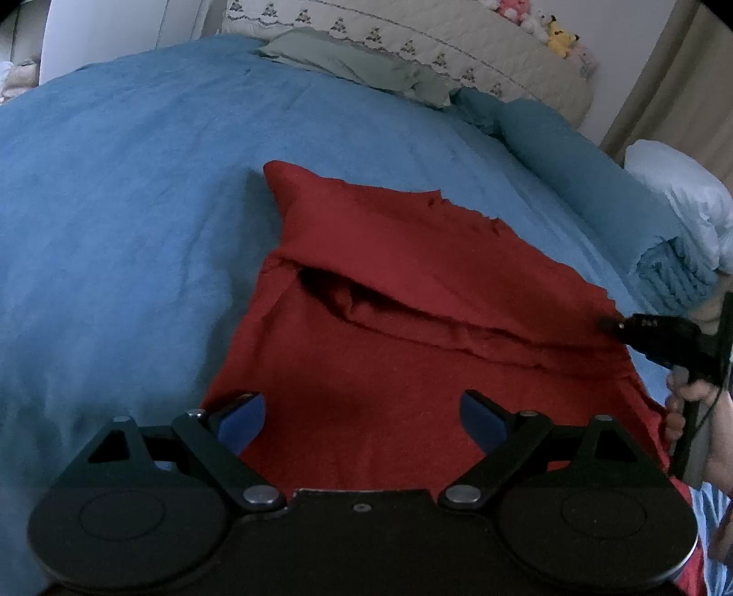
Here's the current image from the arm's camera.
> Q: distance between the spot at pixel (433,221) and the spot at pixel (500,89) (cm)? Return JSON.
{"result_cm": 139.2}
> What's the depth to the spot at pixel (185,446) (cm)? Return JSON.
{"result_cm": 7.5}
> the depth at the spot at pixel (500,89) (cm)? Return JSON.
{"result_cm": 118.7}
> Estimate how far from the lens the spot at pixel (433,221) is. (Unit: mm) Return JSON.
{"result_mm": 325}
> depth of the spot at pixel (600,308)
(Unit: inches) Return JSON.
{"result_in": 13.2}
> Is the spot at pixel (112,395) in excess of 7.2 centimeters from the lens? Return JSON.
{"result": true}
